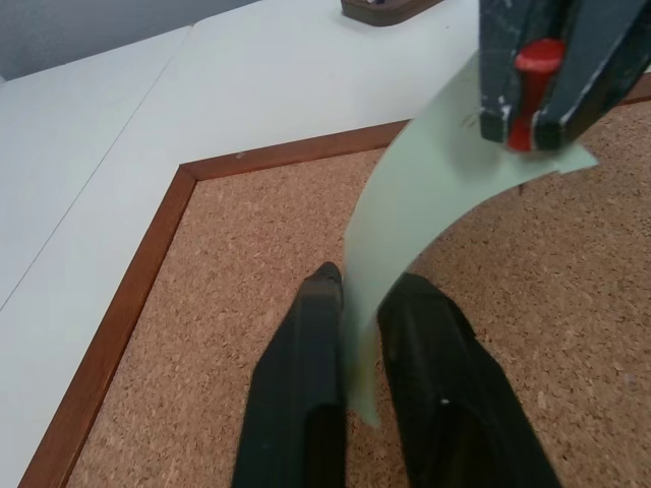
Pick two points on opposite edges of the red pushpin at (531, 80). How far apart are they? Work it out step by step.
True size ≈ 1.6 cm
Opposite edges: (508, 146), (546, 38)
Size in pixels = √((546 - 508)² + (146 - 38)²) = 114 px
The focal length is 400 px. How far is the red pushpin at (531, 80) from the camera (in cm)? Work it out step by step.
Depth = focal length × true size / size in pixels = 400 × 1.6 / 114 = 5.6 cm
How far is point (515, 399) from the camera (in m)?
0.06
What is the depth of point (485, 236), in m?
0.15
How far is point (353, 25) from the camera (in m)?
0.34
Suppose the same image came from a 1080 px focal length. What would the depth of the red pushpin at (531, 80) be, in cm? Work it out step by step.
Depth = focal length × true size / size in pixels = 1080 × 1.6 / 114 = 15.2 cm
